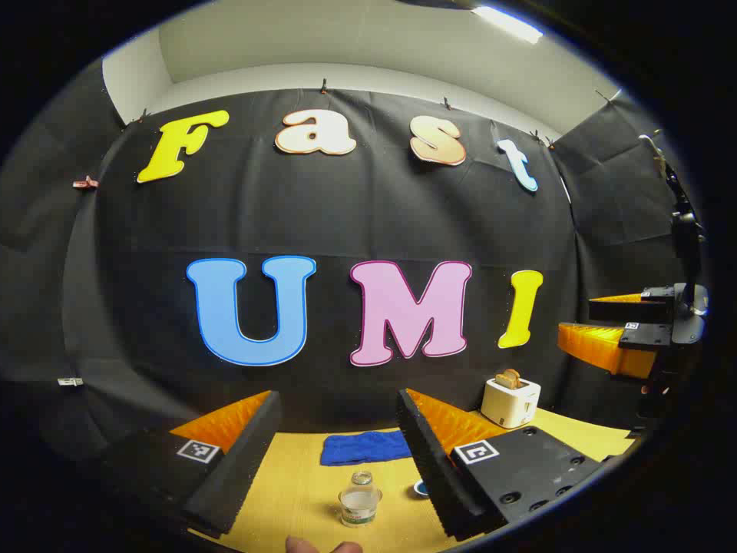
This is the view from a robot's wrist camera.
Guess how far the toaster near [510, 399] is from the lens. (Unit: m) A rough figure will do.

0.59

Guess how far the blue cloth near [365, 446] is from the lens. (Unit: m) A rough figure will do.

0.55

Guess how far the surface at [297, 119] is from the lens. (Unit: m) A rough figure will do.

0.61

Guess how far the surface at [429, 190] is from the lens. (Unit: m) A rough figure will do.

0.67

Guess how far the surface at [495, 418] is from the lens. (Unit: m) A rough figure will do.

0.63

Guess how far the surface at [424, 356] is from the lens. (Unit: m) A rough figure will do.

0.65

